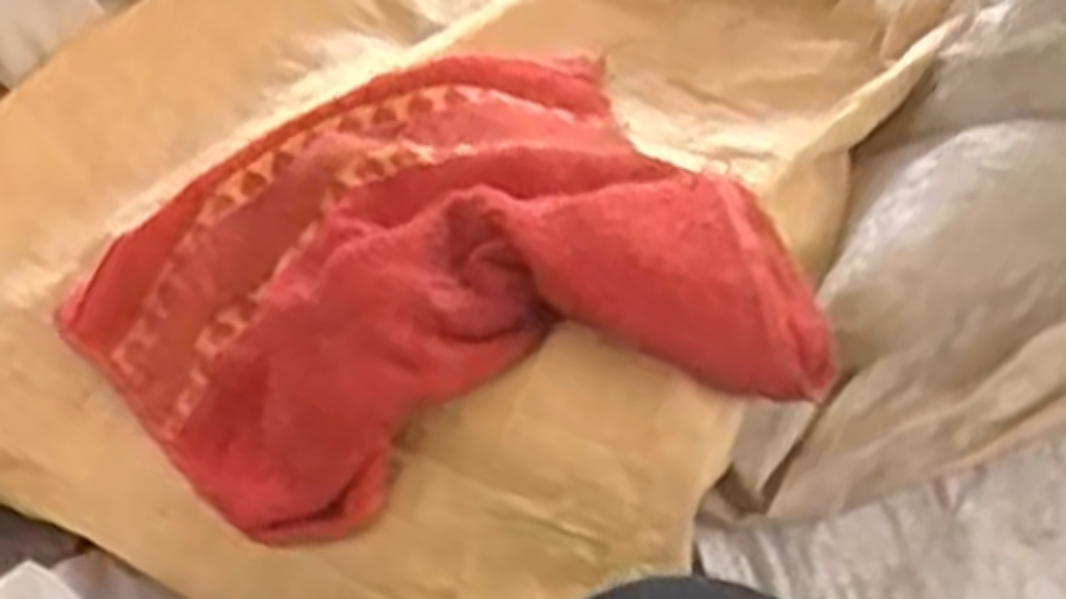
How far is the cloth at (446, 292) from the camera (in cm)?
63.6
